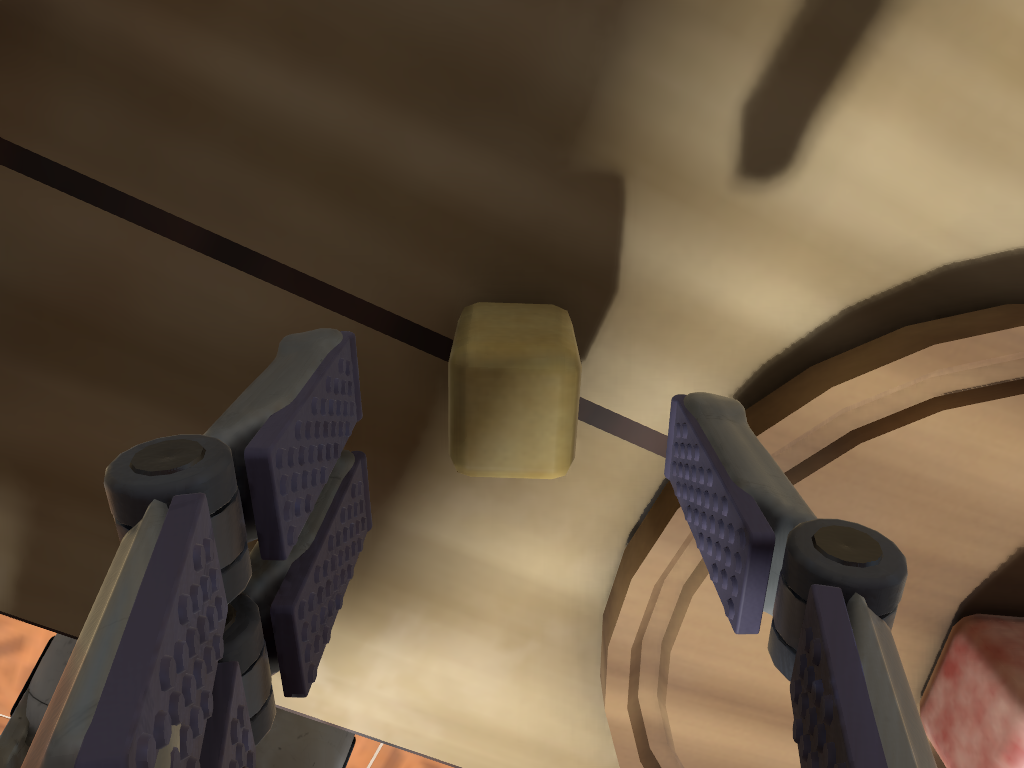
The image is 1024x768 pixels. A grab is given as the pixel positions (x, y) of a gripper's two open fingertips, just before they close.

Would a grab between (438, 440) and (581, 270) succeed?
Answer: Yes

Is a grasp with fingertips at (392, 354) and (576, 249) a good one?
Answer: No

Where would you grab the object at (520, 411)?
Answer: [[412, 365], [612, 370]]

